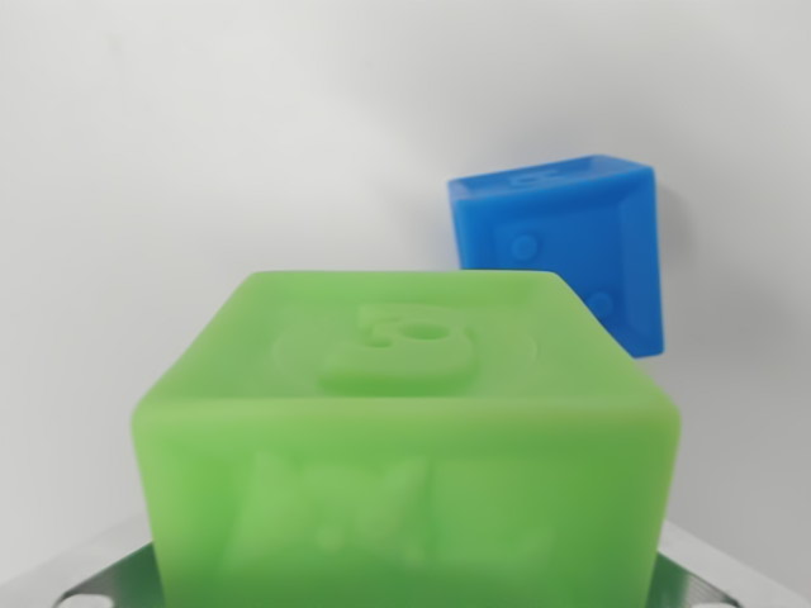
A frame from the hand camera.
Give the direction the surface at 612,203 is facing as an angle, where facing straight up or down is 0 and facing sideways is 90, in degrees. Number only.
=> 9
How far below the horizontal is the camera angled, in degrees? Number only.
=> 75
